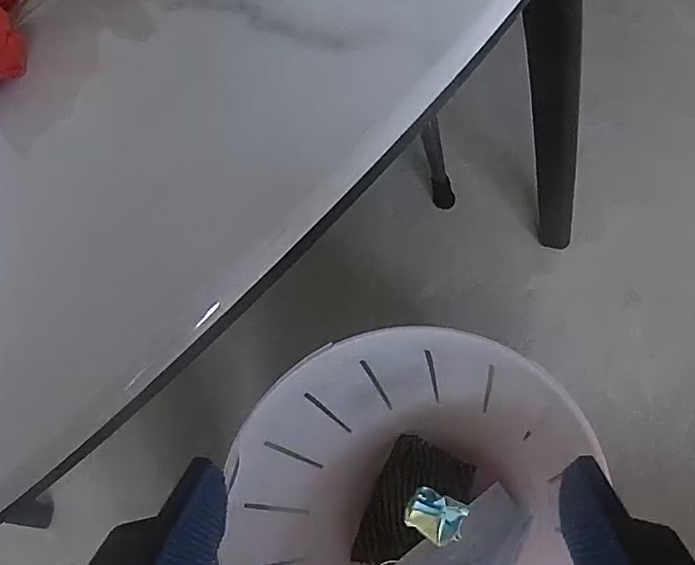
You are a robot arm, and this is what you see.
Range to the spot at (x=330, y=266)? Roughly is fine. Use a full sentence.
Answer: From the viewpoint of this photo, the spot at (x=330, y=266) is 101 cm away.
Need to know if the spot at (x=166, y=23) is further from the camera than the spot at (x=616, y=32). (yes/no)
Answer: No.
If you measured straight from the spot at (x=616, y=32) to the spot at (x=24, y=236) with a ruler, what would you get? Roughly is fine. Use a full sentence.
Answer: The estimated distance from the spot at (x=24, y=236) to the spot at (x=616, y=32) is 122 cm.
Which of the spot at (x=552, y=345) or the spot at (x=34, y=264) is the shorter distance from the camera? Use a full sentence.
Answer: Checking the spot at (x=552, y=345) against the spot at (x=34, y=264), the one with less depth is the spot at (x=34, y=264).
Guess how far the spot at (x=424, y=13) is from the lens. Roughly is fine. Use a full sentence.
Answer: From the viewpoint of this photo, the spot at (x=424, y=13) is 20 cm away.
